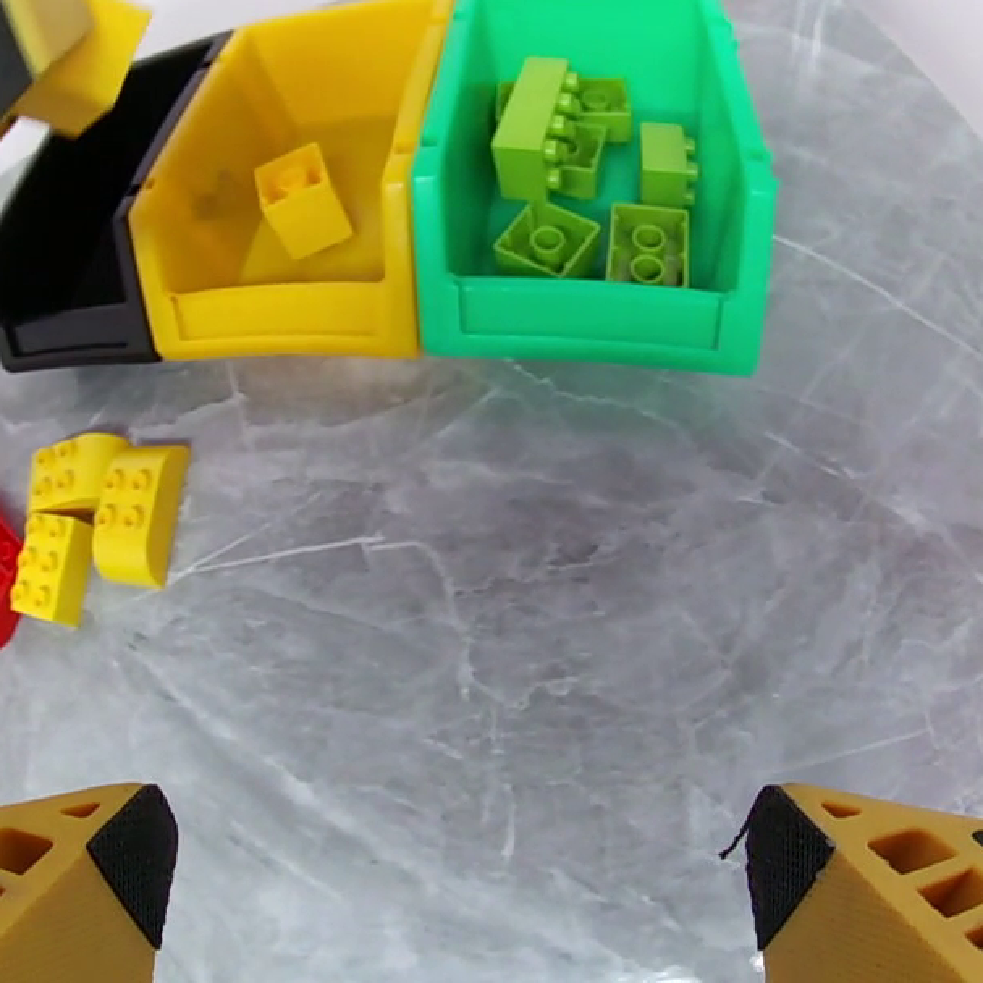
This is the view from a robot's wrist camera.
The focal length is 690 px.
Which side of the yellow plastic bin at (275,324) would you tap to send it toward the middle of the picture, right or left?

Left.

If one arm comes in from the left edge of the photo and another from the right, which arm is farther from the yellow plastic bin at (275,324), right or left?

Right.

